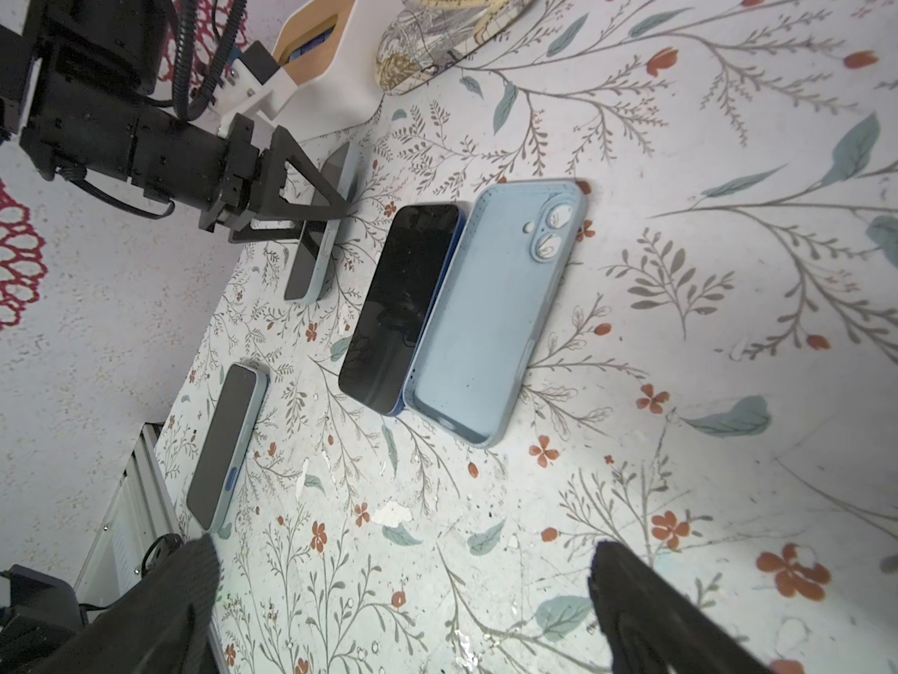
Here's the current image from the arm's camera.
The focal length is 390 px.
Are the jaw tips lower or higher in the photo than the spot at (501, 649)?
In the photo, the jaw tips appear higher than the spot at (501, 649).

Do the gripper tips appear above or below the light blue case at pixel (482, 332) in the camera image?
In the camera image, the gripper tips are below the light blue case at pixel (482, 332).

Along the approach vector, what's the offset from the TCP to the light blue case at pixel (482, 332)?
15 centimetres.

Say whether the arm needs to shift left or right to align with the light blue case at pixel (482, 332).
Hmm, right.

